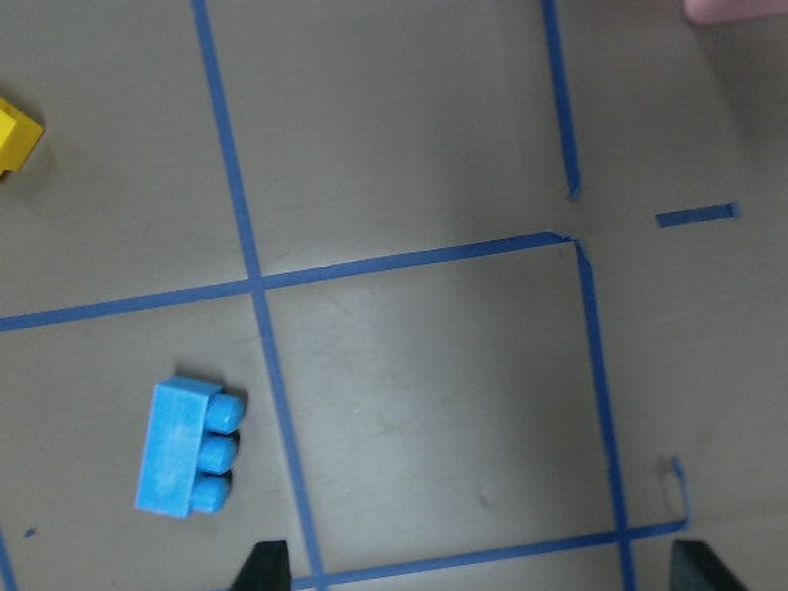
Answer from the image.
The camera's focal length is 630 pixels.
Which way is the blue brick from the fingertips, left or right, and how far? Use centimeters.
It comes to 18.9cm left.
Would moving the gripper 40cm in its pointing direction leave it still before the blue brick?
no
